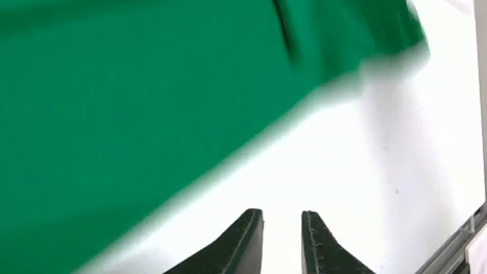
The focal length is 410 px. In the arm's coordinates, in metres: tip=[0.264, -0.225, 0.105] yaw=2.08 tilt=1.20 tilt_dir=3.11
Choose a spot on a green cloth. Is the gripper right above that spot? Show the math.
Green cloth: pixel (140, 45)
Going straight down, the gripper lands at: (140, 211)
Gap right in the picture ≈ -0.004 m
Gap up in the picture ≈ 0.083 m
Picture right, in the arm's axes = (cos(yaw), sin(yaw)) = (cos(2.08), sin(2.08)) = (-0.487, 0.873)
Picture up, in the arm's axes = (-sin(yaw), cos(yaw)) = (-0.873, -0.487)
Move = gap right × picture right + gap up × picture up = -0.004 × (-0.487, 0.873) + 0.083 × (-0.873, -0.487) = (-0.071, -0.044) m
Goal = tip + move = (0.264, -0.225) + (-0.071, -0.044) = (0.193, -0.269) m
Length of the move = √((-0.071)² + (-0.044)²) = 0.084 m
Lined up (within 0.02 m)? 0.084 ≥ 0.02, so no
